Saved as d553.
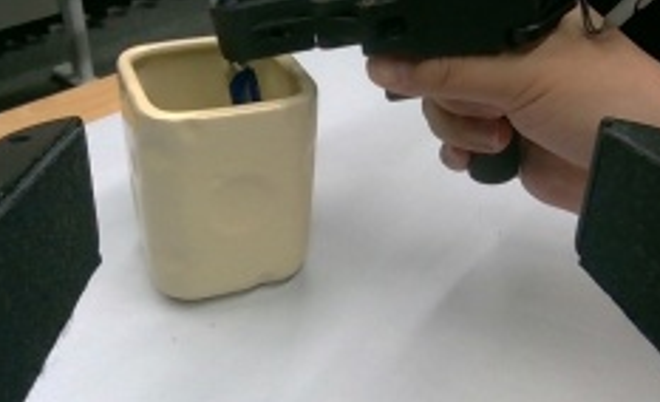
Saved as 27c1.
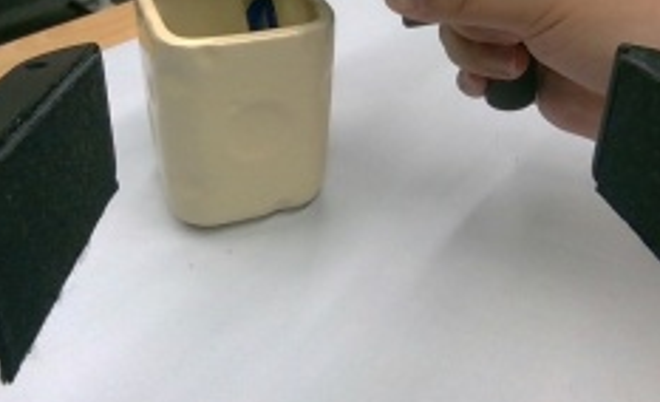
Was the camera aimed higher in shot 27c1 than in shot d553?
No.

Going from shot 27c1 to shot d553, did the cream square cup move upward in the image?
No.

